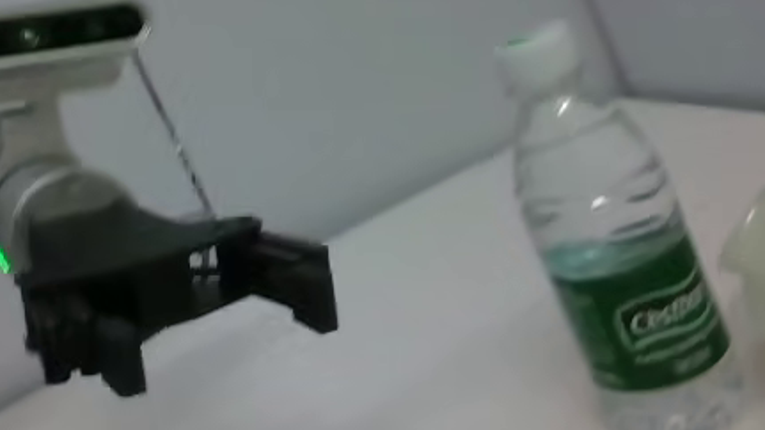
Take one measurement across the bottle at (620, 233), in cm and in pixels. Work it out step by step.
Actual size ≈ 5.7 cm
Endpoints: (544, 263), (679, 210)
Size in pixels = √((679 − 544)² + (263 − 210)²) = 145 px
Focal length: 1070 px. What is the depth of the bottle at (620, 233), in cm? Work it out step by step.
Distance = focal length × actual size / size in pixels = 1070 × 5.7 / 145 = 42.1 cm
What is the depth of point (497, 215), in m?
0.77
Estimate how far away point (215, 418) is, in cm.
65.0
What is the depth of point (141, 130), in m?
0.86
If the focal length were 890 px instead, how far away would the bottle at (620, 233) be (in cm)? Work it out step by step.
Distance = focal length × actual size / size in pixels = 890 × 5.7 / 145 = 35.0 cm
